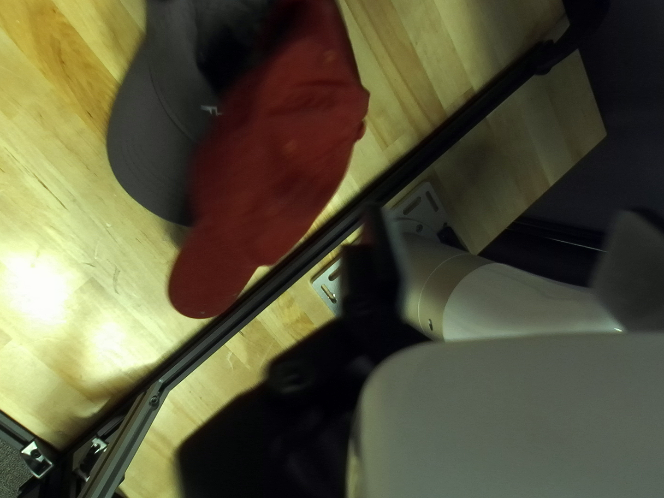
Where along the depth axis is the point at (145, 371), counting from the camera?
0.467 m
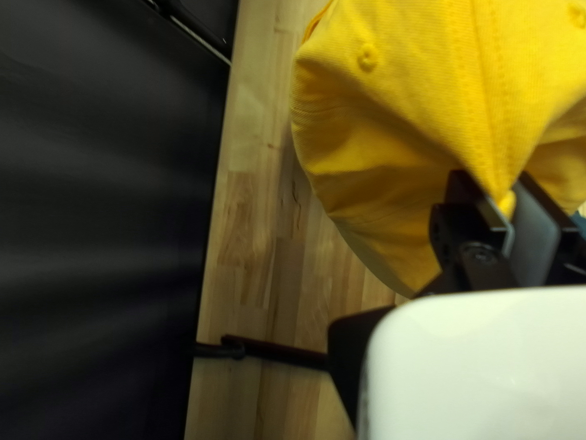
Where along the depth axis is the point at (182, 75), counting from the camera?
0.654 m
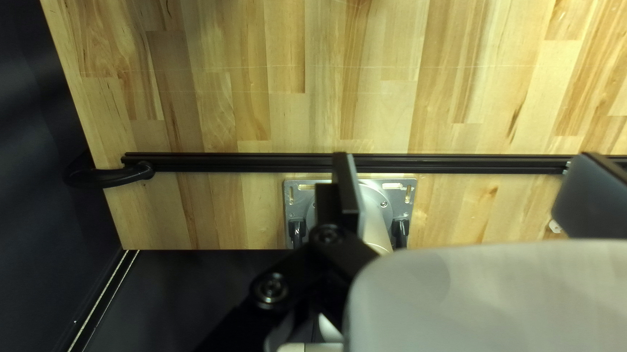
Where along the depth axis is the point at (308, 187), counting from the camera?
0.532 m
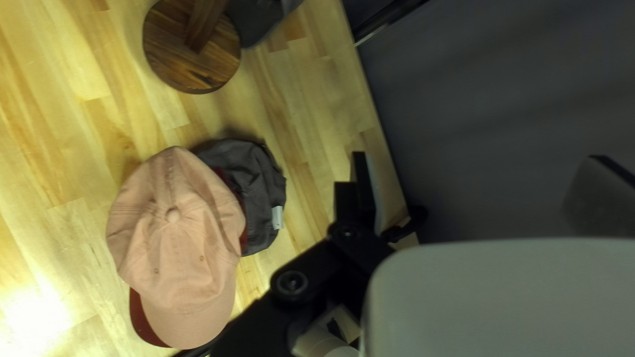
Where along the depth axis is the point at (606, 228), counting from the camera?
0.124 m
